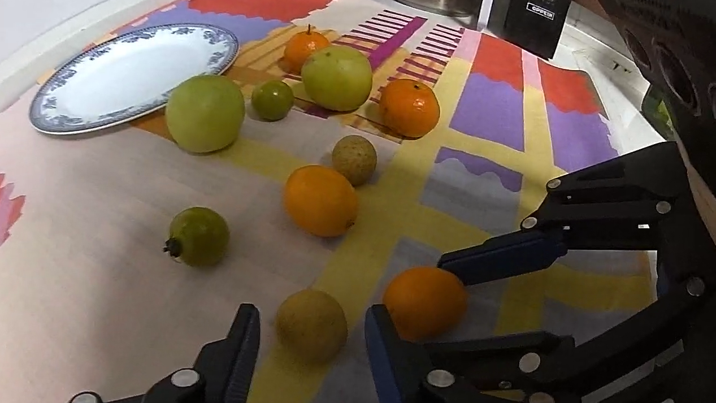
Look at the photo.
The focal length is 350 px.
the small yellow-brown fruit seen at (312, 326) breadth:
29 mm
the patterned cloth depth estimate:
148 mm
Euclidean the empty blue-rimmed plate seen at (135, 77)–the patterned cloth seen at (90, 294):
231 mm
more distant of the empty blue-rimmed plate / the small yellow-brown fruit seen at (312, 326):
The empty blue-rimmed plate
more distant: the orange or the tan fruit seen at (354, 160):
The tan fruit
